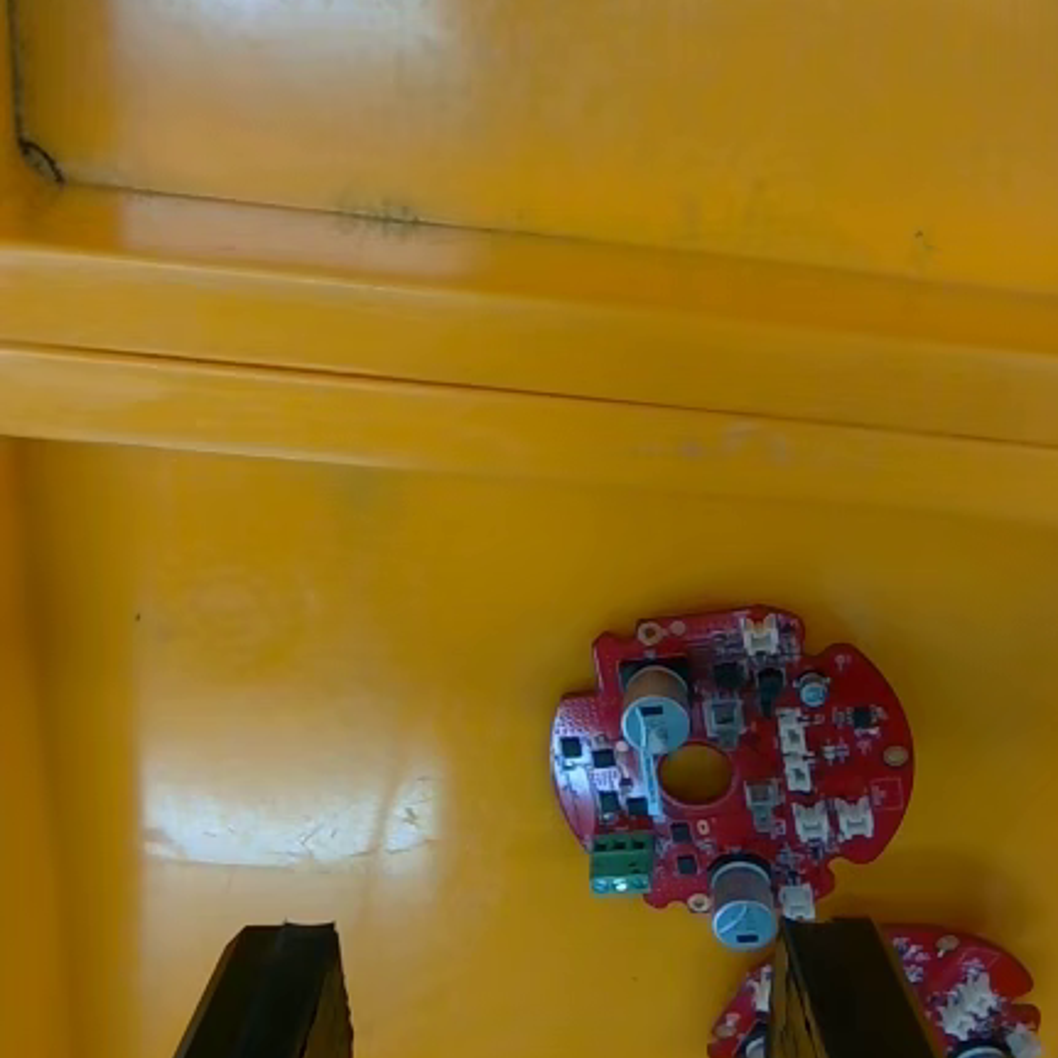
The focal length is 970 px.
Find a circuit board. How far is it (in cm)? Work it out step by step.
Position in the image: (730, 764)
Edges: (553, 762), (911, 762)
Apparent size = 911 − 553 = 358 px
True size ≈ 9.1 cm
Distance = focal length × true size ÷ apparent size = 970 × 9.1 ÷ 358 = 24.7 cm
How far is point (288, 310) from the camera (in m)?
0.15
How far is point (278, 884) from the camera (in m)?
0.27
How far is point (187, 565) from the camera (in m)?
0.23
